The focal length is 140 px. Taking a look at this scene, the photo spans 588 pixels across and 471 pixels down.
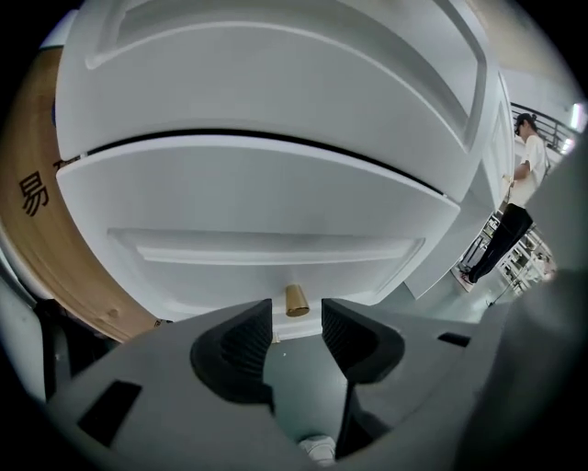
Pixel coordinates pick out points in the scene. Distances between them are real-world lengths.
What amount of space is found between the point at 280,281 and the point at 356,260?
0.07 metres

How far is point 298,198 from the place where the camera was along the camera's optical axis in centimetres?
7.6

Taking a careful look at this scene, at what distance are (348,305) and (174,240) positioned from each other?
0.12m

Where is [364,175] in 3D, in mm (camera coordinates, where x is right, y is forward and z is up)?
(41, 74, 36)

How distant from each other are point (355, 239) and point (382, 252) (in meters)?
0.04

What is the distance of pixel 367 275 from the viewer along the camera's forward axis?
0.442 ft

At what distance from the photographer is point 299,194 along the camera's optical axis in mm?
75

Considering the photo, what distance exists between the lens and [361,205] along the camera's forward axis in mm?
88

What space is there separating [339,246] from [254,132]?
9.6 centimetres

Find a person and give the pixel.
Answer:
[513,207]

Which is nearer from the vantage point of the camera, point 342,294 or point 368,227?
point 368,227

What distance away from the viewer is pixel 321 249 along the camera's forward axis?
10.6 centimetres

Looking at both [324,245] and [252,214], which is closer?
[252,214]

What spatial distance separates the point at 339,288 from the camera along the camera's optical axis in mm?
136

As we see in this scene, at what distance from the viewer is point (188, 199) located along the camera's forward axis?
0.06 metres

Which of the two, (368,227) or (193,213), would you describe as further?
(368,227)

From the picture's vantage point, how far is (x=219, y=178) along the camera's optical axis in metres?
0.06

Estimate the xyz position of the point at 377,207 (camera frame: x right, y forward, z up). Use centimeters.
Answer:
(5.9, 9.1, 2.0)

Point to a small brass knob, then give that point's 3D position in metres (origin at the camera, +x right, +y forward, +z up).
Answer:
[297, 300], at (0.001, 0.105, -0.053)
